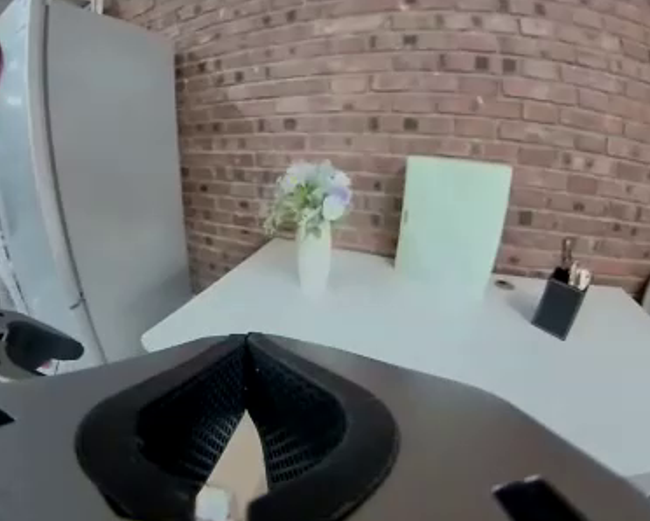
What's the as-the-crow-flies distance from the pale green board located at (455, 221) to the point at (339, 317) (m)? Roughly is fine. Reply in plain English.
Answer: It comes to 0.36 metres.
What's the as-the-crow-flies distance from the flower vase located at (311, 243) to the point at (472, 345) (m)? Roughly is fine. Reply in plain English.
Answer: It comes to 0.40 metres.
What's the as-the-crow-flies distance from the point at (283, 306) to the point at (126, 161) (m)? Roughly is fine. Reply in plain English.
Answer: It comes to 0.63 metres.
